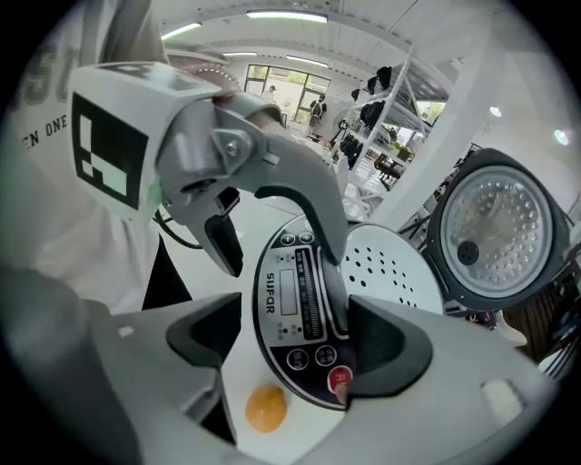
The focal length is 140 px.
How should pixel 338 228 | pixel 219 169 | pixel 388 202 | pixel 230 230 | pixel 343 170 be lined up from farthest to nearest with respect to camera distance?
pixel 388 202
pixel 343 170
pixel 230 230
pixel 338 228
pixel 219 169

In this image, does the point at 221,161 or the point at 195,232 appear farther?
the point at 195,232

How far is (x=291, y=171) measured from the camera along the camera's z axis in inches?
3.41

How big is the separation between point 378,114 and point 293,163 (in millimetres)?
1328

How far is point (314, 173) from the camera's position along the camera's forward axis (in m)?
0.087

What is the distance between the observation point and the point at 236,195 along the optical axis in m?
0.120

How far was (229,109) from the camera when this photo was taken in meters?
0.063

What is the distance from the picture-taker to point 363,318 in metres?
0.065

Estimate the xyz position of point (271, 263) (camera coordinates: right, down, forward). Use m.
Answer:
(-0.022, 0.033, 0.127)

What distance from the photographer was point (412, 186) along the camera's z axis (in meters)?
0.895

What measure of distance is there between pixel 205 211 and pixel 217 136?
0.068 meters

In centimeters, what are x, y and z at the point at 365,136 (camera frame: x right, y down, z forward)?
(82.0, -107.3, 129.8)

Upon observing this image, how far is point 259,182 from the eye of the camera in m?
0.091

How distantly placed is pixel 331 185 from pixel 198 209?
112 mm

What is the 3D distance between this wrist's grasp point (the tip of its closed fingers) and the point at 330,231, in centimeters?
6.3

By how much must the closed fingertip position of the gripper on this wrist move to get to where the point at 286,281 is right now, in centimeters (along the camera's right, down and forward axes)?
(0.0, -0.8, 0.8)

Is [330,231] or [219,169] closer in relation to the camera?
[219,169]

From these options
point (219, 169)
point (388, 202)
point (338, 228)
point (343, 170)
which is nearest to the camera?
point (219, 169)

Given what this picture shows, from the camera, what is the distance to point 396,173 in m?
2.106

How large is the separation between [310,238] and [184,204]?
11.9cm

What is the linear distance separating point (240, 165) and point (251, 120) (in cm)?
3.2

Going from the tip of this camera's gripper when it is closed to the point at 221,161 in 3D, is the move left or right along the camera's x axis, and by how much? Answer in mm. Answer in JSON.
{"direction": "left", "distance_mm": 34}

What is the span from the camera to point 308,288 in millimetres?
109

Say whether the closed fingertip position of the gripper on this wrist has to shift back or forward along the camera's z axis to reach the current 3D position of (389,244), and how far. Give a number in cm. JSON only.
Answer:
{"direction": "forward", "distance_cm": 13.0}

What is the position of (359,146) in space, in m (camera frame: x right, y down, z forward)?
(0.616, -0.779, 1.100)

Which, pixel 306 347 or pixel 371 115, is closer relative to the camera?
pixel 306 347

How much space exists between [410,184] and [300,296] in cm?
132.1
